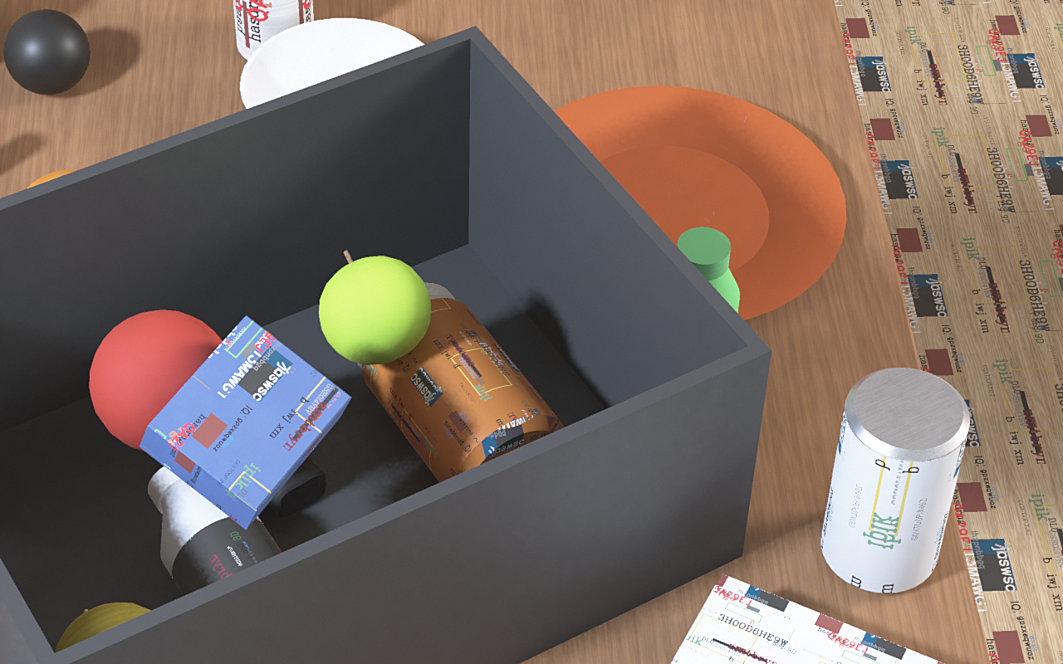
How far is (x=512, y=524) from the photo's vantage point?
1.196 metres

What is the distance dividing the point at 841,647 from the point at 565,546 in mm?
156

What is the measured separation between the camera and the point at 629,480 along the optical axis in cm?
122.9

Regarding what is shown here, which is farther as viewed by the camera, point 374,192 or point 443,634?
point 374,192

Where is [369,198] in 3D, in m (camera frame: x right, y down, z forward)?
(-0.097, -0.080, 1.429)

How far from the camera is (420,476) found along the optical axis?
1.374 meters

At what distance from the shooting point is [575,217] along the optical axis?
1.350 meters

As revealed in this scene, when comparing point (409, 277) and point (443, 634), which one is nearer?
point (443, 634)

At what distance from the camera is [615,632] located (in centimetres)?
130.5

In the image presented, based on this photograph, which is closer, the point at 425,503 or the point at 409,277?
the point at 425,503

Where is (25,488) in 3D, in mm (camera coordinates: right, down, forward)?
(-289, 89, 1360)

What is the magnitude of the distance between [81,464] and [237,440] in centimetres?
21.0

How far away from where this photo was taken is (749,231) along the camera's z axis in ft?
4.986

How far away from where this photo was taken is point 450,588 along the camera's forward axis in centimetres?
120.4

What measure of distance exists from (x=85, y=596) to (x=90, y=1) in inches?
20.66

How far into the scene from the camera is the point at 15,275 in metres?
1.314

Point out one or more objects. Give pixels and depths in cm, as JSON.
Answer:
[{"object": "jar", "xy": [459, 393], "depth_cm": 132.2}, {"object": "box", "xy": [244, 422], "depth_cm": 120.2}]

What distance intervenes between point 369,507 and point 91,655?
0.300 metres
